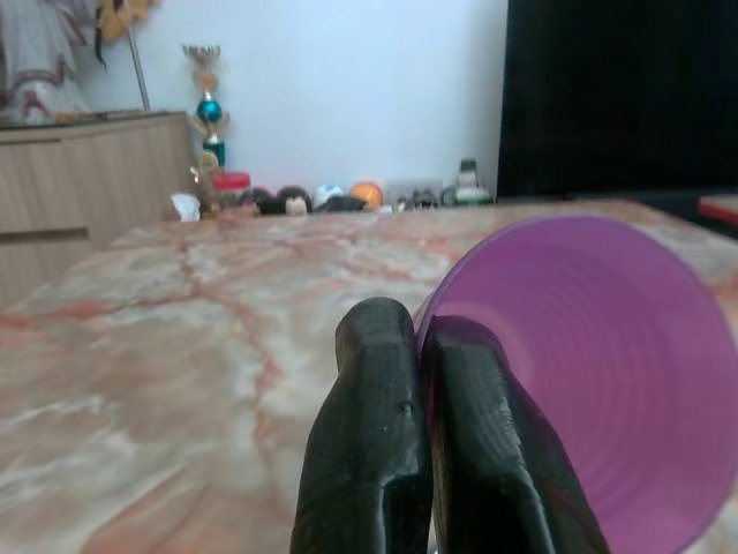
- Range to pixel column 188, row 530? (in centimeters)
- Approx. 23.2 cm
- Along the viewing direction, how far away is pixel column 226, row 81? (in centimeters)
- Approx. 125.0 cm
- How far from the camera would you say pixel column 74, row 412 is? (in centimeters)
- Approx. 32.7 cm
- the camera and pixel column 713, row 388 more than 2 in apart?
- Yes
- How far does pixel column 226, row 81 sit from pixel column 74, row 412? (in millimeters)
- Approx. 1127 mm
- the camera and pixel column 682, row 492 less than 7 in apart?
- Yes
